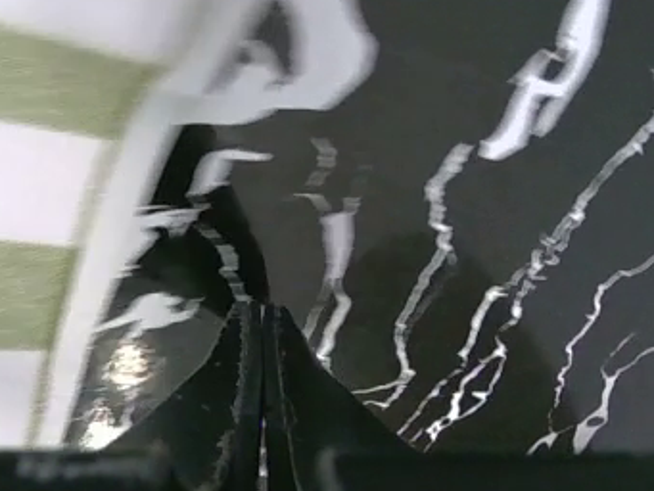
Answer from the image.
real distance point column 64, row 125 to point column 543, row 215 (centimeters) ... 10.5
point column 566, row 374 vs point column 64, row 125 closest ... point column 64, row 125
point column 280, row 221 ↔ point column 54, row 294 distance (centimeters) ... 4.3
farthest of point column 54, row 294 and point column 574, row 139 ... point column 574, row 139
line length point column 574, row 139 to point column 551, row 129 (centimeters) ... 0.7
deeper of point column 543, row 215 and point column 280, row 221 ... point column 543, row 215
